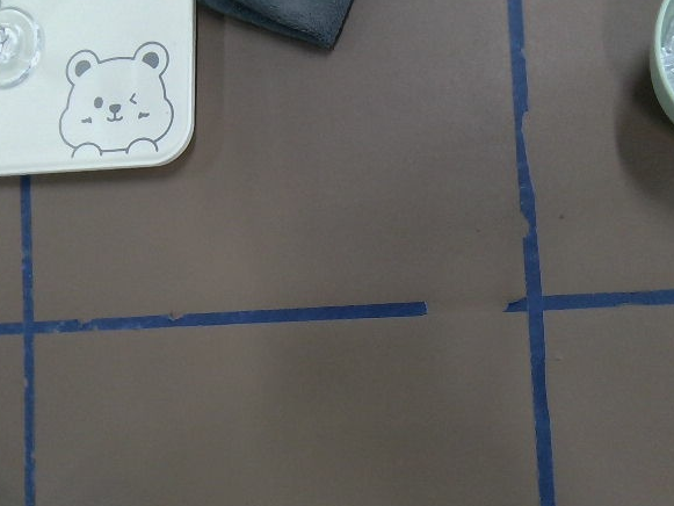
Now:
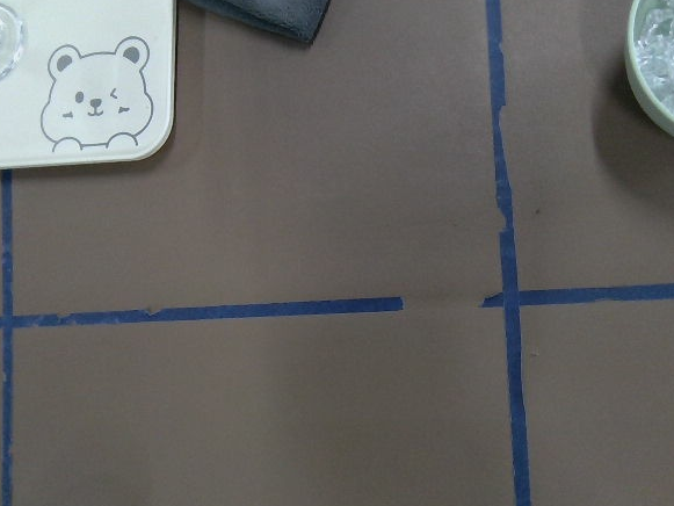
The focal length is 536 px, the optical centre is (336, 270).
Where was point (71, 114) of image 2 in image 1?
[90, 119]
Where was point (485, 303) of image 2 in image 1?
[509, 308]
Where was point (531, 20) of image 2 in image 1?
[554, 25]
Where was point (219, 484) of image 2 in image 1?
[244, 488]
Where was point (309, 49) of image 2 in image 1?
[329, 54]
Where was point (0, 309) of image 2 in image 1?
[20, 315]
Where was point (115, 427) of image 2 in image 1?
[138, 432]
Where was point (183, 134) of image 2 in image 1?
[204, 139]
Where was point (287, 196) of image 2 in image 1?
[309, 202]
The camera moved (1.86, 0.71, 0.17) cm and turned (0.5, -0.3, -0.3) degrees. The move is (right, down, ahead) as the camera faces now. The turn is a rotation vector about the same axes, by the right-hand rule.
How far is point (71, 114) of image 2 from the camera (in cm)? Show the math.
Match in image 1: (90, 119)
Lens distortion: small
With the camera's turn undone = (90, 119) rotated by (-0.5, 0.3, 0.3) degrees = (95, 123)
Shift in x = 95 - 71 = 24 px
Pixels from centre = 95 - 336 = -241 px
Depth = (focal length * move right - pixels from centre * move ahead) / shift = (536 * 1.86 - (-241) * 0.17) / 24 = (996.96 - (-40.97)) / 24 = 1037.93 / 24 = 43.2 cm
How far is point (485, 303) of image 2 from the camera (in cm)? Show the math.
Match in image 1: (509, 308)
Lens distortion: small
With the camera's turn undone = (509, 308) rotated by (-0.5, 0.3, 0.3) degrees = (512, 314)
Shift in x = 512 - 485 = 27 px
Pixels from centre = 512 - 336 = 176 px
Depth = (focal length * move right - pixels from centre * move ahead) / shift = (536 * 1.86 - 176 * 0.17) / 27 = (996.96 - 29.92) / 27 = 967.04 / 27 = 35.8 cm
